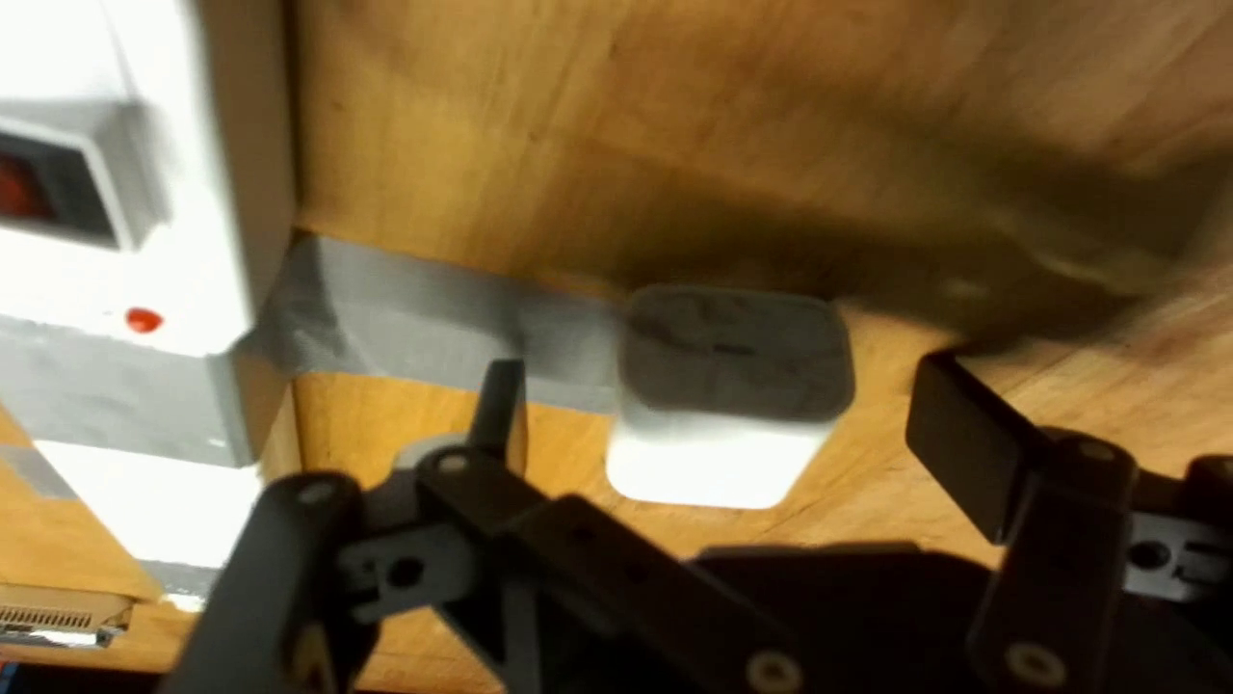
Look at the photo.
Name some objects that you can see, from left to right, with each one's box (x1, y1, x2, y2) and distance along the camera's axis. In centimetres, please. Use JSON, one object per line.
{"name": "gray duct tape", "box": [0, 446, 77, 500], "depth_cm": 23.1}
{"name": "white power strip", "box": [0, 0, 294, 355], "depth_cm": 8.3}
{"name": "gray duct tape", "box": [0, 317, 287, 467], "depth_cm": 12.6}
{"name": "gray duct tape", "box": [139, 560, 222, 600], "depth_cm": 23.3}
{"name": "gray duct tape", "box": [257, 237, 617, 413], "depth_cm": 15.1}
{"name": "white plastic box", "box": [607, 285, 854, 509], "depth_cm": 12.3}

